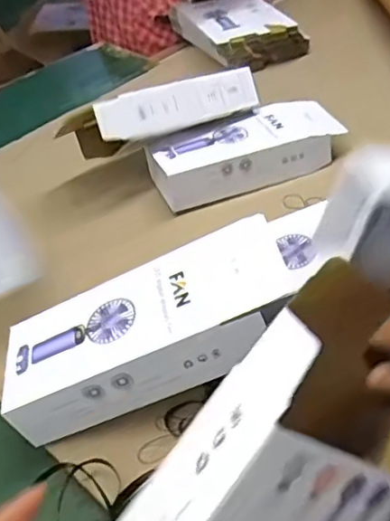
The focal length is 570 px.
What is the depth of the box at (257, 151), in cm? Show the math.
Edge pixels: (154, 185), (344, 125)
Physical span ≈ 26.1 cm
Span in the image = √((344 − 154)² + (185 − 125)²) = 199 px
Distance from the camera = focal length × physical span ÷ span in the image = 570 × 26.1 ÷ 199 = 74.8 cm
